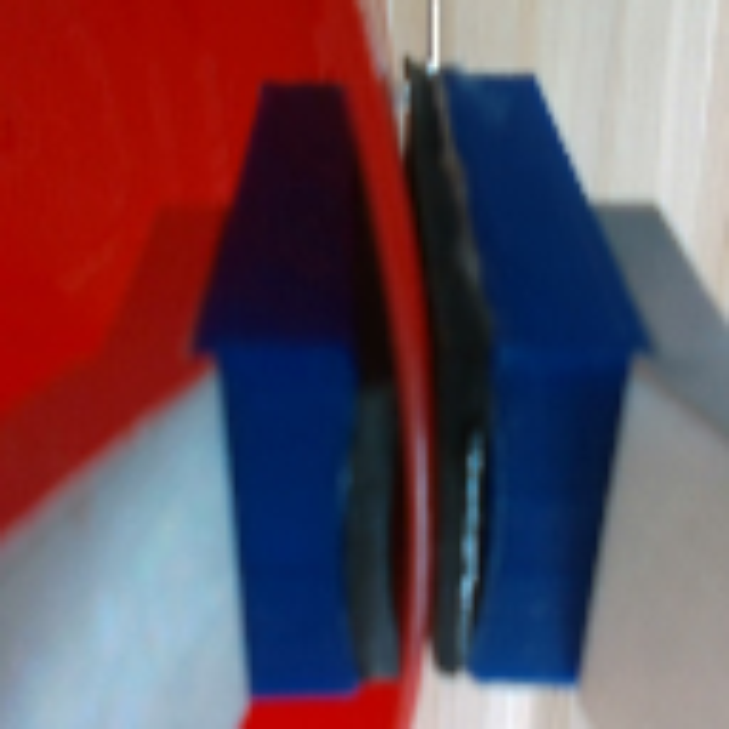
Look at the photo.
distance from camera to point (x=595, y=179)?
Answer:
367 millimetres
distance from camera to point (x=589, y=145)?
Answer:
360 millimetres
distance from camera to point (x=578, y=48)?
Answer:
342 millimetres
distance from camera to point (x=697, y=247)?
Answer:
410 millimetres
distance from camera to point (x=674, y=37)?
Answer:
365 millimetres
distance from camera to point (x=492, y=48)?
Answer:
323 millimetres
how far away is point (x=674, y=145) from the camera in this shot
Answer:
383 millimetres
